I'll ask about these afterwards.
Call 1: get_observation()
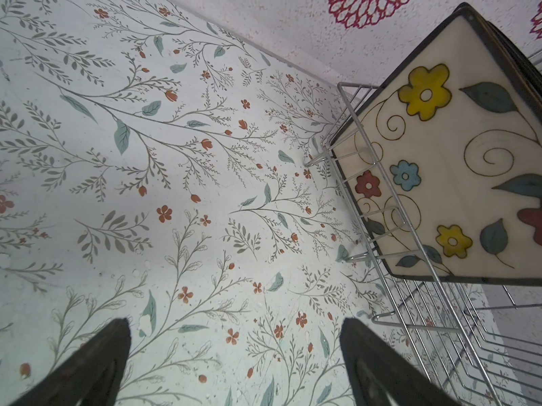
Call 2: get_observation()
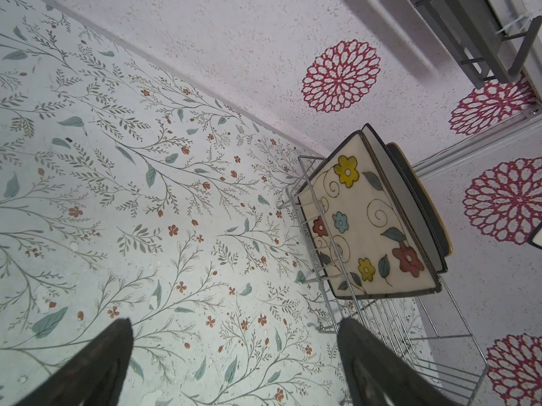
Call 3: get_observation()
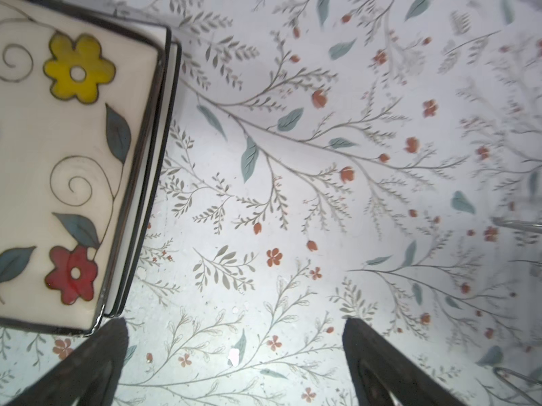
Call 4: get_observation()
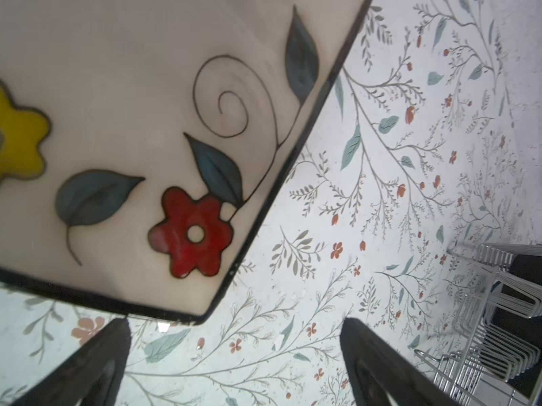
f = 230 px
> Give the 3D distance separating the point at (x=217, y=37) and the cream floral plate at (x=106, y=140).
About 6.5 cm, straight-line.
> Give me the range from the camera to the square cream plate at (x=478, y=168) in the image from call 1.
Approximately 23.4 cm.
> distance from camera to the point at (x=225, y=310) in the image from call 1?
Somewhere near 23.1 cm.
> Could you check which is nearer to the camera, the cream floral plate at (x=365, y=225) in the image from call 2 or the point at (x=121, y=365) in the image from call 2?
The nearer one is the point at (x=121, y=365) in the image from call 2.
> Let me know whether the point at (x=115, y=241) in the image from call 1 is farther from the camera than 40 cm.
no
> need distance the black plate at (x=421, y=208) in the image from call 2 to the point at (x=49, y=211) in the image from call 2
Somewhere around 46.7 cm.
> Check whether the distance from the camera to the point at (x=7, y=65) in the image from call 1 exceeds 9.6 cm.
yes
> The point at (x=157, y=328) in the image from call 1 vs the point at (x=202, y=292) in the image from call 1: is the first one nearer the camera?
yes
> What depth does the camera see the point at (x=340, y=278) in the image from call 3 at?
Close to 24.3 cm.
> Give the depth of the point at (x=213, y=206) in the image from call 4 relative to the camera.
The camera is 11.1 cm from the point at (x=213, y=206) in the image from call 4.
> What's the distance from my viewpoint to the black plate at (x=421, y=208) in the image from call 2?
I'd say 32.8 cm.
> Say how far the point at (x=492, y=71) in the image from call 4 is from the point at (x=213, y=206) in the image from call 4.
I'd say 41.5 cm.
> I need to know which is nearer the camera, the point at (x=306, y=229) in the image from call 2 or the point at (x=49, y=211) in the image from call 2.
The point at (x=49, y=211) in the image from call 2, I think.
